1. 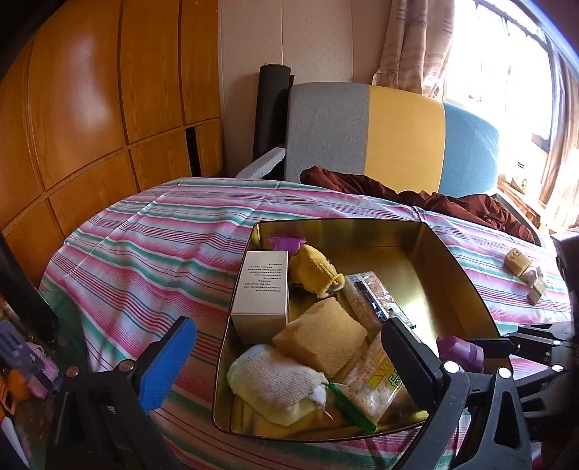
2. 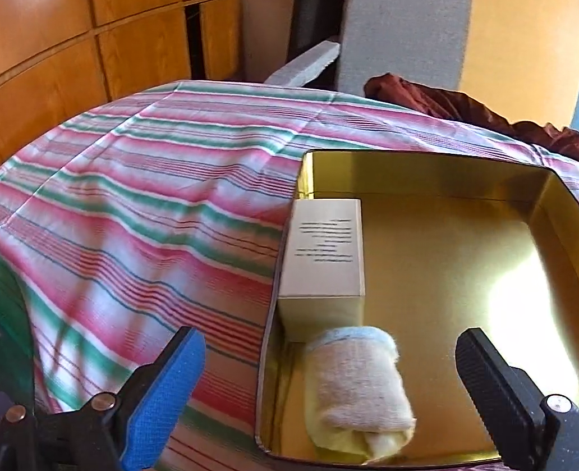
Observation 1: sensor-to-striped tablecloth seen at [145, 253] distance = 356 mm
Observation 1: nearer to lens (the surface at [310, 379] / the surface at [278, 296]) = the surface at [310, 379]
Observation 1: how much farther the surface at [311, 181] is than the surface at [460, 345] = 441 mm
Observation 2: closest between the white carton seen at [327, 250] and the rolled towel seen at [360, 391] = the rolled towel
